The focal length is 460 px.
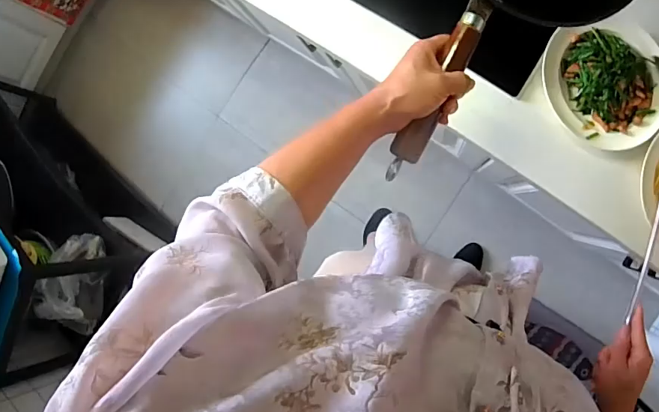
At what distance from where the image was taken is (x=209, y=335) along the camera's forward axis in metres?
0.247

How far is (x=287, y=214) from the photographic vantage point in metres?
0.407

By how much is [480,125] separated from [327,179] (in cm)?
30.1

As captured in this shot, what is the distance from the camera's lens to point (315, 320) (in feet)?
0.996

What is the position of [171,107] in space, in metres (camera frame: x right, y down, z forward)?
(-0.588, -0.344, 1.601)

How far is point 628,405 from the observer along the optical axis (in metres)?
0.414

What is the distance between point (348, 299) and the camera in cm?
32.3

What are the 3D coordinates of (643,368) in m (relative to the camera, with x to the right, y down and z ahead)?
(0.342, 0.199, 0.409)

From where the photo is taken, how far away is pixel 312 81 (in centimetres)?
140.6

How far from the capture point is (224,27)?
149.1 cm

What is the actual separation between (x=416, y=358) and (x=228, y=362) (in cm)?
11.6

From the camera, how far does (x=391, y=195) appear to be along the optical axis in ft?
4.835

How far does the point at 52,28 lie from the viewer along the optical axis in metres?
1.558

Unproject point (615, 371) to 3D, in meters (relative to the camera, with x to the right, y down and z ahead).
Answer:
(0.311, 0.199, 0.422)
